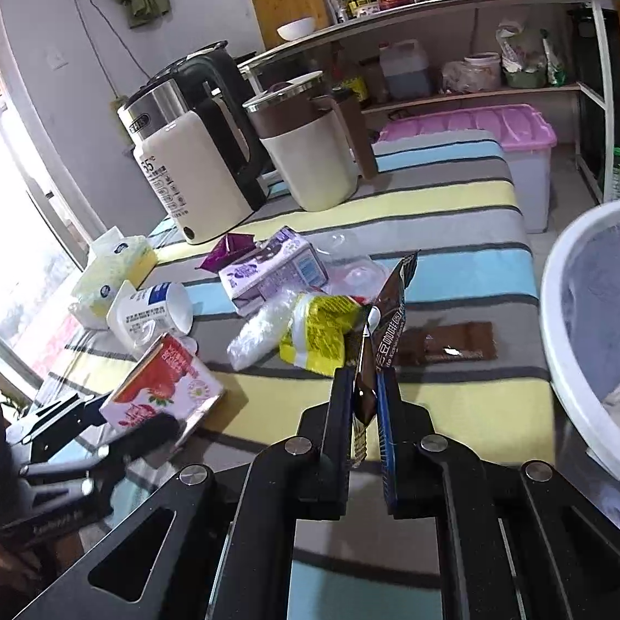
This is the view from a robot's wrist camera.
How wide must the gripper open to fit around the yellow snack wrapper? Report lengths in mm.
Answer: 34 millimeters
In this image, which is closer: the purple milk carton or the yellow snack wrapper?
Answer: the yellow snack wrapper
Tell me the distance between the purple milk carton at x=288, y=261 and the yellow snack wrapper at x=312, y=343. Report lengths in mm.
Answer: 67 millimeters
